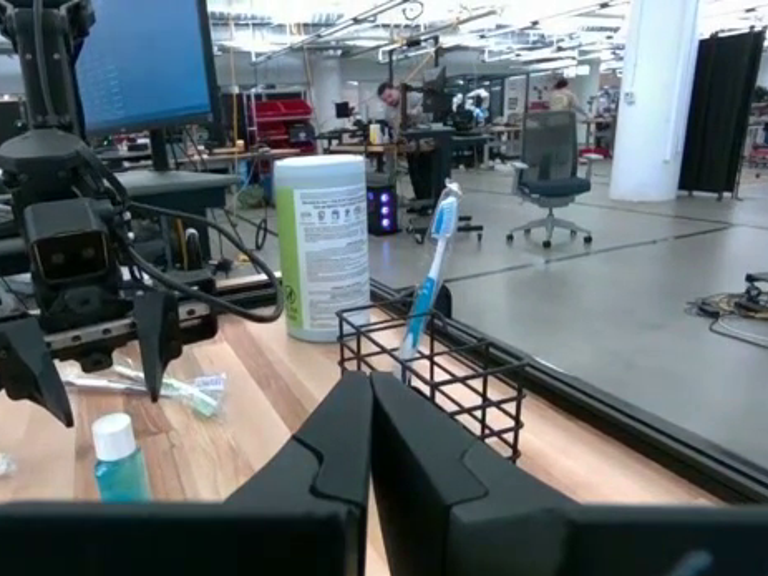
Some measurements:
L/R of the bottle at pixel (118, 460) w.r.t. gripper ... Left
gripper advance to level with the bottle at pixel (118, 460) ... 0.146 m
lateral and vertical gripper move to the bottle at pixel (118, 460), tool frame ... Left: 0.120 m / down: 0.130 m
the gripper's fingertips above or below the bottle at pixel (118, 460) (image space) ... Above
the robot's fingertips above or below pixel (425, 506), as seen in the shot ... Above
